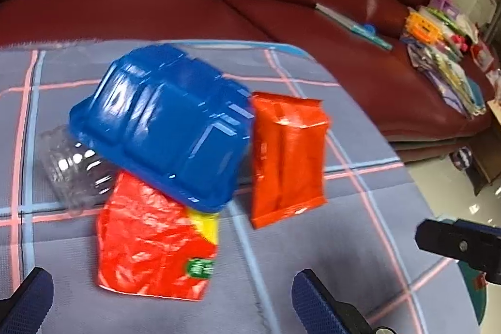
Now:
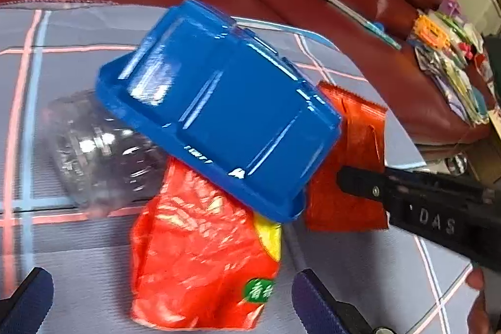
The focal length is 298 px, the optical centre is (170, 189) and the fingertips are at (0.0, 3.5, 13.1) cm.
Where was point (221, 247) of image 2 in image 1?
[160, 231]
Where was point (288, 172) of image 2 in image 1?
[207, 173]
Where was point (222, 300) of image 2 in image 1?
[166, 273]
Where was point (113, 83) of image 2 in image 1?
[80, 118]
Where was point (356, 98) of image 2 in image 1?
[300, 105]
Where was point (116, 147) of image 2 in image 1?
[83, 165]
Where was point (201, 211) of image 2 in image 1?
[142, 205]
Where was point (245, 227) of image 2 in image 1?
[179, 217]
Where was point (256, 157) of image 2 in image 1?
[181, 163]
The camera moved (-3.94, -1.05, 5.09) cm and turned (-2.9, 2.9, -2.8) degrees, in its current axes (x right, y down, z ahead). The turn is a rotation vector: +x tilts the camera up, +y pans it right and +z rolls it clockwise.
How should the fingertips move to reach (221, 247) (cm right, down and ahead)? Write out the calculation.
Same point in image 1: (160, 231)
Lens distortion: small
With the camera's turn undone = (160, 231) rotated by (2.9, -2.9, 2.8) degrees = (143, 215)
Shift in x = 143 - 221 = -78 px
Pixels from centre = 143 - 170 = -27 px
Depth = (focal length * move right - pixels from centre * move ahead) / shift = (298 * (-3.94) - (-27) * 5.09) / (-78) = (-1174.12 - (-137.43)) / (-78) = -1036.69 / (-78) = 13.3 cm
Right of the camera = (x - centre x) * depth / focal length = (221 - 170) * 13.3 / 298 = 2.3 cm
Down from the camera = (y - centre y) * depth / focal length = (247 - 189) * 13.3 / 298 = 2.6 cm
Offset = (right, down, depth) - fingertips = (2.3, 2.6, 13.3) - (0.0, 3.5, 13.1) = (2.3, -0.9, 0.2) cm
Is that point where the fingertips would close? maybe
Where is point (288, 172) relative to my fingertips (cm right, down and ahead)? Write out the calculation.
Same point in image 1: (207, 173)
Lens distortion: small
With the camera's turn undone = (207, 173) rotated by (2.9, -2.9, 2.8) degrees = (193, 159)
Shift in x = 193 - 288 = -95 px
Pixels from centre = 193 - 170 = 23 px
Depth = (focal length * move right - pixels from centre * move ahead) / shift = (298 * (-3.94) - 23 * 5.09) / (-95) = (-1174.12 - 117.07) / (-95) = -1291.19 / (-95) = 13.6 cm
Right of the camera ~ 5.7 cm
Down from the camera ~ -0.8 cm
Offset = (right, down, depth) - fingertips = (5.7, -0.8, 13.6) - (0.0, 3.5, 13.1) = (5.7, -4.3, 0.5) cm
Is that point where the fingertips would close? no
